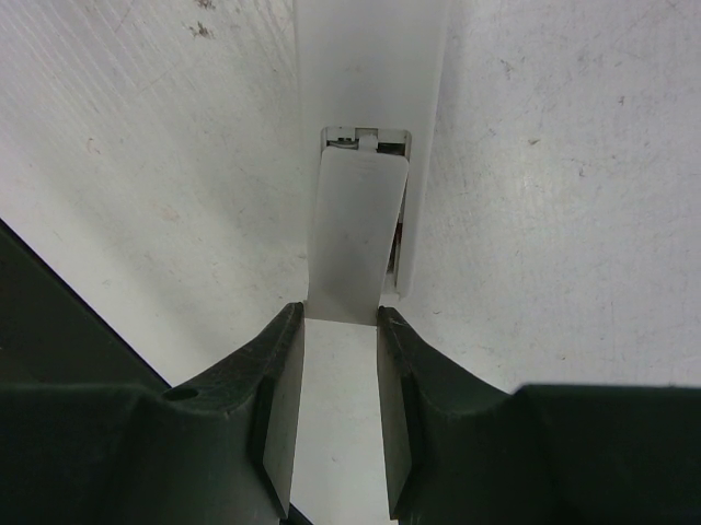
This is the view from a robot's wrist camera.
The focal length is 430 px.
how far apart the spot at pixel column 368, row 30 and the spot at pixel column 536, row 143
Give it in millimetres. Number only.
65
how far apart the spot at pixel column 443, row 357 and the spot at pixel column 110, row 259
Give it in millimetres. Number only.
145
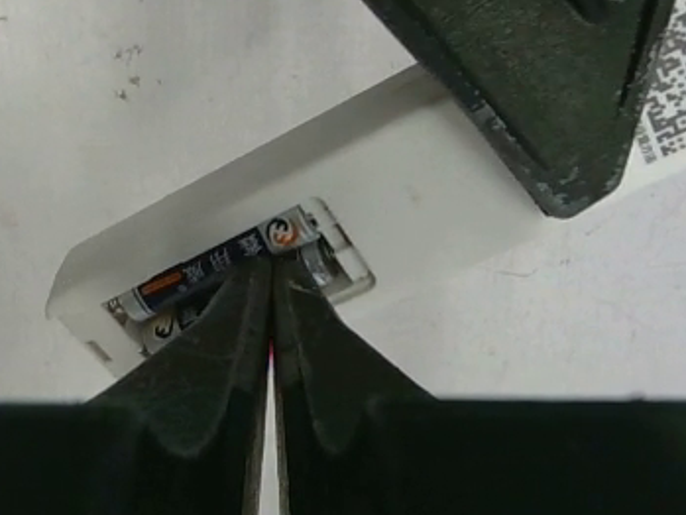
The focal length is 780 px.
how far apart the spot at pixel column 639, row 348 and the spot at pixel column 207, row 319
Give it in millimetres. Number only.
343
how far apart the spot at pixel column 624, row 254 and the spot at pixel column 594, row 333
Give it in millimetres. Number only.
41
